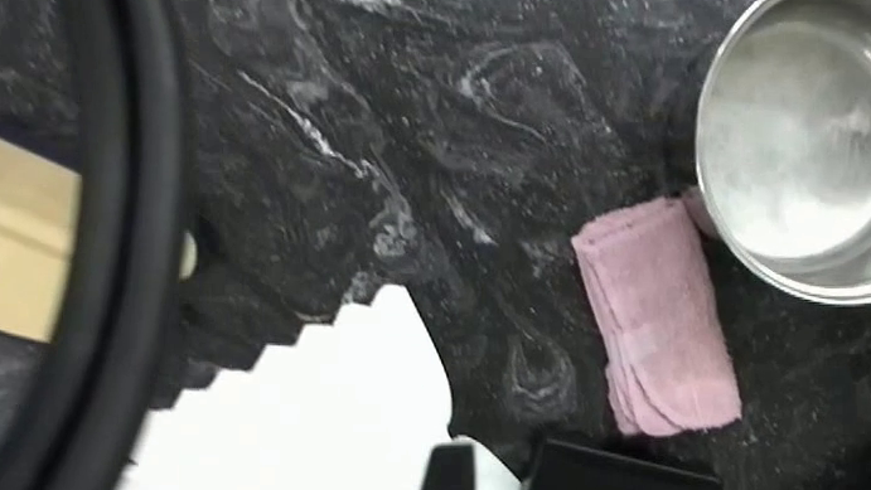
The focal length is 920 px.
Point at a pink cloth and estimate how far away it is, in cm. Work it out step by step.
Position in the image: (673, 384)
Opposite edges: (625, 208), (683, 429)
Apparent size = sqrt((683 - 625)^2 + (429 - 208)^2) = 228 px
Physical size: about 14.4 cm
Distance from the camera = focal length * physical size / apparent size = 920 * 14.4 / 228 = 58.1 cm
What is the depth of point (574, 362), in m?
0.596
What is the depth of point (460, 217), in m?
0.564
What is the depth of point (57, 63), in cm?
51.6
